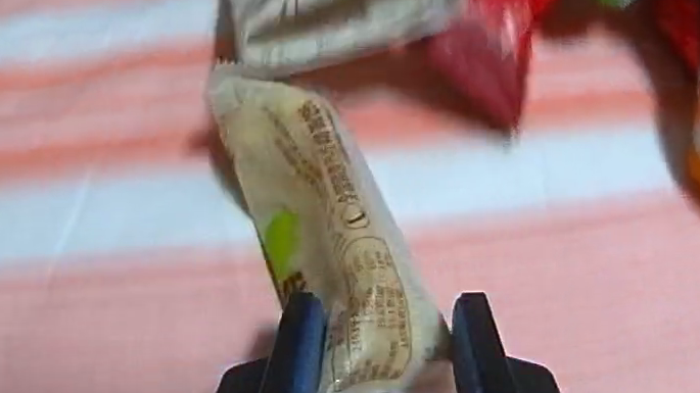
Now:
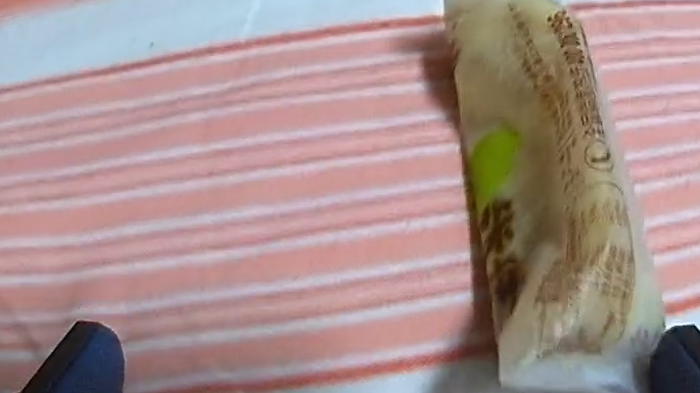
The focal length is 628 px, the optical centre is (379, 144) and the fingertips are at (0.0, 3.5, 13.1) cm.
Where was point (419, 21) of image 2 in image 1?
[217, 249]
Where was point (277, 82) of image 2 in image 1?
[80, 308]
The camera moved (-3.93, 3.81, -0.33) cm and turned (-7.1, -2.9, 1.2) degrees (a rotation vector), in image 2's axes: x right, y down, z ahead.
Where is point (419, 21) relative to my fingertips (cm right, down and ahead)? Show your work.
Same point in image 1: (217, 249)
Lens distortion: small
Without the rotation = (217, 249) rotated by (7.1, 2.9, -1.2) degrees = (254, 172)
Parallax in x = 254 - 419 = -165 px
Pixels from centre = 254 - 379 = -125 px
Depth = (focal length × move right - pixels from centre × move ahead) / parallax = (628 × (-3.93) - (-125) × (-0.33)) / (-165) = (-2468.04 - 41.25) / (-165) = -2509.29 / (-165) = 15.2 cm
Right of the camera = (x - centre x) × depth / focal length = (419 - 379) × 15.2 / 628 = 1.0 cm
Down from the camera = (y - centre y) × depth / focal length = (21 - 144) × 15.2 / 628 = -3.0 cm
From the fingertips = (right, down, depth) - fingertips = (1.0, -3.0, 15.2) - (0.0, 3.5, 13.1) = (1.0, -6.5, 2.1) cm
Would the fingertips close on that exact spot? no
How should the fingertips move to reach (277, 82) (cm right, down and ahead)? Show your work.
Same point in image 1: (80, 308)
Lens distortion: too large to triangulate
Estimated depth ≈ 14.0 cm
Right of the camera = (x - centre x) × depth / focal length = (277 - 379) × 14.0 / 628 = -2.3 cm
Down from the camera = (y - centre y) × depth / focal length = (82 - 144) × 14.0 / 628 = -1.4 cm
From the fingertips = (right, down, depth) - fingertips = (-2.3, -1.4, 14.0) - (0.0, 3.5, 13.1) = (-2.3, -4.9, 0.9) cm
Would the fingertips close on that exact spot? no
